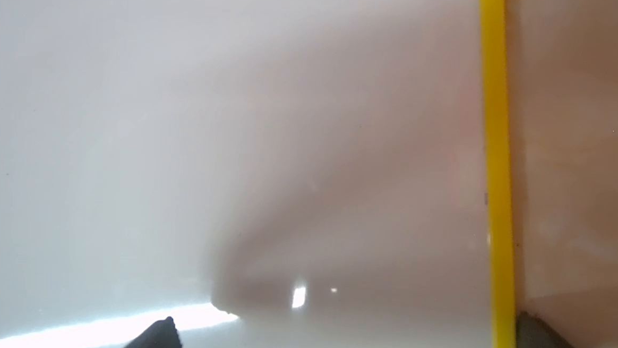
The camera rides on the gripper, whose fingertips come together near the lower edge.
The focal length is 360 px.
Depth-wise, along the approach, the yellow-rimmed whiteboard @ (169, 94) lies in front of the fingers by 1.2 inches.
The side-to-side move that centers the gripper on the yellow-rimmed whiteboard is 1.9 inches to the left.
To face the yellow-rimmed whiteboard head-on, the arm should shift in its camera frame up.
